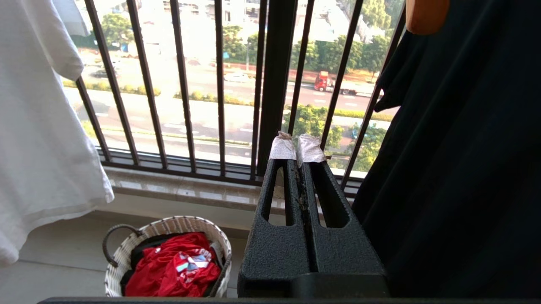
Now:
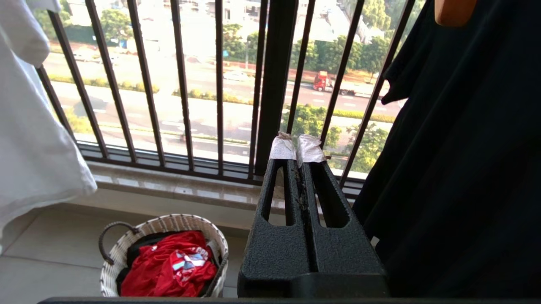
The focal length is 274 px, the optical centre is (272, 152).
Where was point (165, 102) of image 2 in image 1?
[166, 105]
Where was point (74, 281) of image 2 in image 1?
[78, 284]
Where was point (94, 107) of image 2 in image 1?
[96, 111]
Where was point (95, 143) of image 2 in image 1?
[98, 147]
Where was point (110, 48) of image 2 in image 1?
[111, 52]
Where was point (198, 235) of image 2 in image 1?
[201, 237]
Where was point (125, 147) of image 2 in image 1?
[127, 150]
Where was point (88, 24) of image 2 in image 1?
[90, 29]
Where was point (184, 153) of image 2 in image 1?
[186, 155]
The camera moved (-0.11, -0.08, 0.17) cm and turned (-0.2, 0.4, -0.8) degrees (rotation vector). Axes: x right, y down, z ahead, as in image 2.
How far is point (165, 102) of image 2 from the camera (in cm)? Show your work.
In image 1: (166, 105)
Lens distortion: small
Corrected for the turn = (166, 105) rotated by (0.2, -0.4, 0.8) degrees = (164, 102)
Shift in x = 164 - 165 = -1 px, too small to triangulate
Estimated depth ≈ 104.1 cm
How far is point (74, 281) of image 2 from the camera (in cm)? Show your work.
In image 1: (78, 284)
Lens distortion: small
Corrected for the turn = (78, 284) rotated by (0.2, -0.4, 0.8) degrees = (74, 281)
Shift in x = 74 - 74 = 0 px, too small to triangulate
Estimated depth ≈ 105.6 cm
